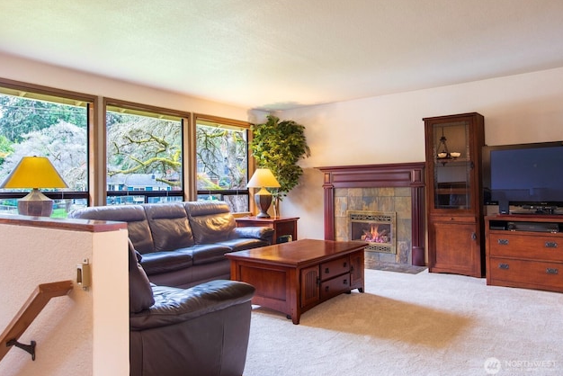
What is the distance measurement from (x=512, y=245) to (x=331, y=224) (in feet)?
8.48

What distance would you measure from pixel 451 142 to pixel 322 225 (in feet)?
8.13

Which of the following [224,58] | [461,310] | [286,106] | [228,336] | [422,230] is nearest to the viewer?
[228,336]

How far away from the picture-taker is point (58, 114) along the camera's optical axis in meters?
4.38

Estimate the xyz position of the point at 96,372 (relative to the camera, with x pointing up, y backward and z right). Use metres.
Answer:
(-0.69, -1.47, -0.69)

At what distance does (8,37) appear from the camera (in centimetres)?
342

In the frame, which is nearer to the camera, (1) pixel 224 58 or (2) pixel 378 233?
(1) pixel 224 58

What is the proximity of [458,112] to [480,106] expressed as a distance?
0.27m

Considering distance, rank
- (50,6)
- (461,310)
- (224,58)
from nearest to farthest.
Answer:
1. (50,6)
2. (461,310)
3. (224,58)

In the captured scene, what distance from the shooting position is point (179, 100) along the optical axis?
5.61m

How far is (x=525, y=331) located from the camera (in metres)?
2.90

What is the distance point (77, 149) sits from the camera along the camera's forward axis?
4.54 m

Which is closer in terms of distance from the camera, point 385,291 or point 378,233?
point 385,291

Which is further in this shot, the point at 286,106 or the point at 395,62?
the point at 286,106

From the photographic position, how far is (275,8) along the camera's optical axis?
296 cm

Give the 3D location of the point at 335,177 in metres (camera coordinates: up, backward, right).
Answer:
(0.16, -6.15, 0.84)

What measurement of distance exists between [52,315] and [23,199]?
188cm

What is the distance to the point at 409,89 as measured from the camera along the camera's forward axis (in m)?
5.54

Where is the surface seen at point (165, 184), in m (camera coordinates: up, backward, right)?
(0.04, -5.47, -1.63)

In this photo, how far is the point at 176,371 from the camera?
1.88 metres

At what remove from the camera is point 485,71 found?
15.5ft

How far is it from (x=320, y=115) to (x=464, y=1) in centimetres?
368

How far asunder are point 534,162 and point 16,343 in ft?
16.0
